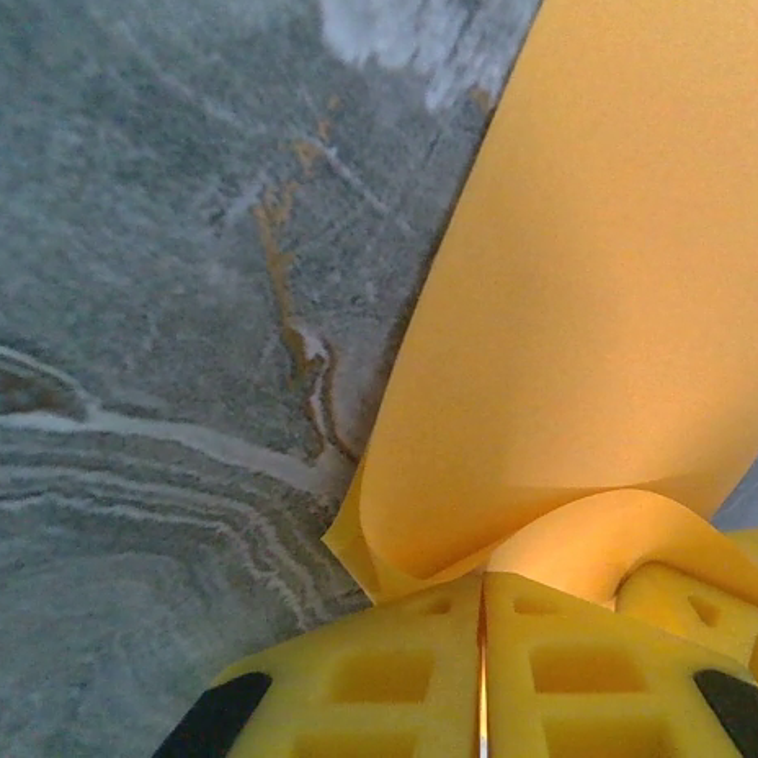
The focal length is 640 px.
How far left/right must the TCP travel to sit in line with the paper at column 717, row 154?
Answer:
Right by 2.7 centimeters.
Along the approach axis only, how far from the fingertips to the paper at column 717, row 154?
Answer:
0.8 centimeters.
